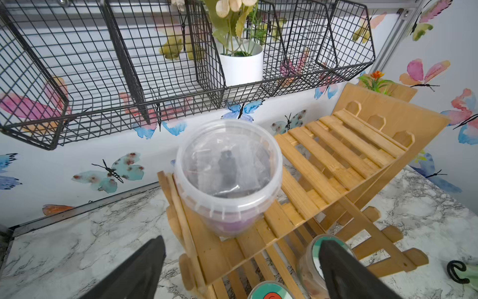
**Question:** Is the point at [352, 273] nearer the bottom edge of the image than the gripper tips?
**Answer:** Yes

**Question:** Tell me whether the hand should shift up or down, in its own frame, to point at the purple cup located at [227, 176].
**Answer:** Up

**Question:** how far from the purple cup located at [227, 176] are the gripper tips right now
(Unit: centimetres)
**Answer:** About 3.8 centimetres

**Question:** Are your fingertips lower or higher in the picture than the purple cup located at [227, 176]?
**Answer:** Lower

